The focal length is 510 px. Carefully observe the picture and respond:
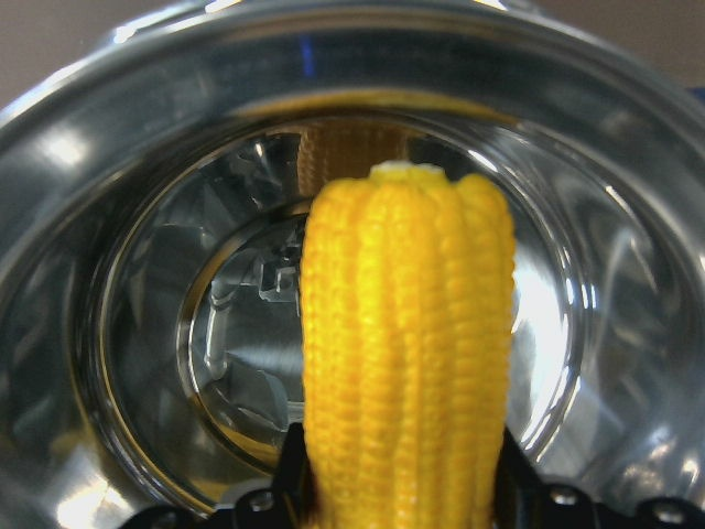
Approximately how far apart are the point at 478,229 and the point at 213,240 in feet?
0.36

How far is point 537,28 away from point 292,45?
4.9 centimetres

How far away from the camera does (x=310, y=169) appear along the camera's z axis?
174 mm

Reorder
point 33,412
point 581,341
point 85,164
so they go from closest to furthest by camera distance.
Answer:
point 85,164
point 33,412
point 581,341

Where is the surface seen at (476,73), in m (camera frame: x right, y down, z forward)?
(0.026, -0.041, 0.110)

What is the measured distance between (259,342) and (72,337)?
2.70 inches

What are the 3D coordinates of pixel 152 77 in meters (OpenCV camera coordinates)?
(-0.040, -0.036, 0.098)

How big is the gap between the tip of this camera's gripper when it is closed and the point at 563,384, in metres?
0.08

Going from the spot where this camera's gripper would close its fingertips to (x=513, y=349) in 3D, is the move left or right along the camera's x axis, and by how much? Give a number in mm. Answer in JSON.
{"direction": "right", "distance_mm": 53}

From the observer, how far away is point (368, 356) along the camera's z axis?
0.375 feet

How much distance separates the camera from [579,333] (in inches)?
7.64

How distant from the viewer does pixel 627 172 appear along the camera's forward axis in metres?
0.12

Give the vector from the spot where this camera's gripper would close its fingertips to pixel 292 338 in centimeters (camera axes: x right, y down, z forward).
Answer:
(-3.9, -2.7, 5.1)

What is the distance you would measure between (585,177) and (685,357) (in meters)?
0.06

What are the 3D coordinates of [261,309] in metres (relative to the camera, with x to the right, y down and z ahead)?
(-0.039, 0.018, 0.207)

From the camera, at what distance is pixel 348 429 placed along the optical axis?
0.391ft

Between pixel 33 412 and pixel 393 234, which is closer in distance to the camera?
pixel 393 234

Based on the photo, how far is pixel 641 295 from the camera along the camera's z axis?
0.16 meters

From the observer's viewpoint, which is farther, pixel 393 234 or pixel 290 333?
pixel 290 333

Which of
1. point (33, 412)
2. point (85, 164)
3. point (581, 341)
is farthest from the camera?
point (581, 341)

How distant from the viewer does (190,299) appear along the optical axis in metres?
0.20

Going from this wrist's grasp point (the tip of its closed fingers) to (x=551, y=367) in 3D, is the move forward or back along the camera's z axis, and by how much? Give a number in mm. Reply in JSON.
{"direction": "forward", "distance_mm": 44}

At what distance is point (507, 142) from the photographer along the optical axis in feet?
0.53

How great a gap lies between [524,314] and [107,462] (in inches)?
6.53

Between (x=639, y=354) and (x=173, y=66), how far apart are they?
0.544 feet

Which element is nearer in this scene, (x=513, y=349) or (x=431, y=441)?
(x=431, y=441)

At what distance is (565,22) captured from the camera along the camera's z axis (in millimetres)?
221
